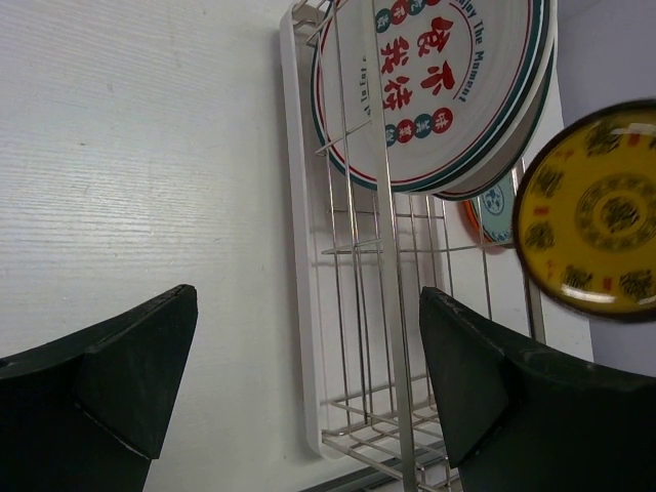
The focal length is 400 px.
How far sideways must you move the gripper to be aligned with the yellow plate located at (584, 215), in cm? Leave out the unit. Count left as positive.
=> -19
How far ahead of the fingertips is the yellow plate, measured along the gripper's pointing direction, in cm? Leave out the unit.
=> 12
